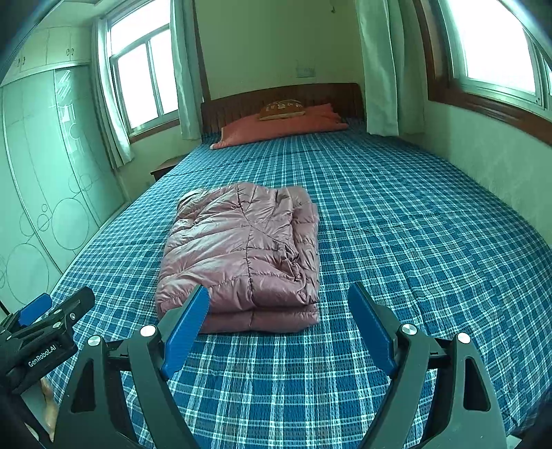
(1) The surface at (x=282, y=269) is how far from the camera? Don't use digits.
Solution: Thirty-one centimetres
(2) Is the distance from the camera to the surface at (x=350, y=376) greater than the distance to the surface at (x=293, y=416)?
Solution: Yes
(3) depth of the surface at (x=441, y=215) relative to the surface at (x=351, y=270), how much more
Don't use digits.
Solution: Eight centimetres
